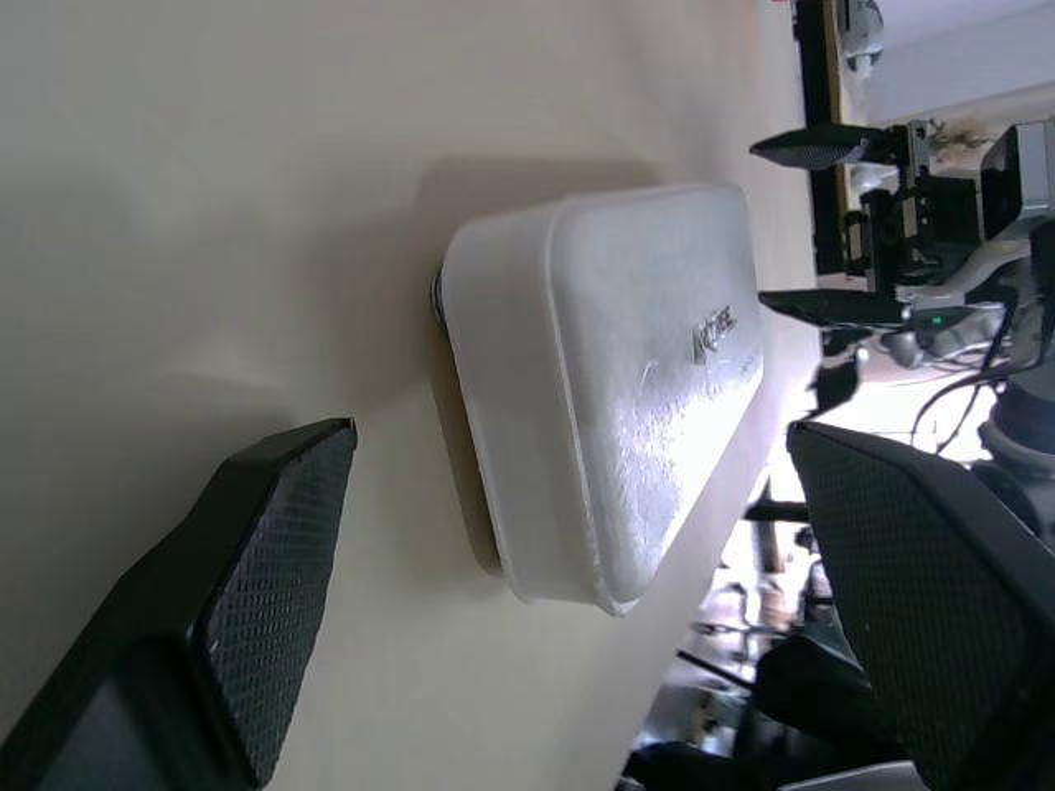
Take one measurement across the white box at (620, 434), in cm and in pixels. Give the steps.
Real span ≈ 7.8 cm
Edge pixels: (582, 197), (645, 590)
Span in pixels = √((645 − 582)² + (590 − 197)²) = 398 px
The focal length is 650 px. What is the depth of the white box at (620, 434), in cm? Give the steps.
Distance = focal length × real span / span in pixels = 650 × 7.8 / 398 = 12.7 cm
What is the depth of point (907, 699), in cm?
7.1
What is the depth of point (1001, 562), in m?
0.060
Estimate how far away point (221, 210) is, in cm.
9.2
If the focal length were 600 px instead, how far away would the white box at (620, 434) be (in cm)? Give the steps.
Distance = focal length × real span / span in pixels = 600 × 7.8 / 398 = 11.8 cm
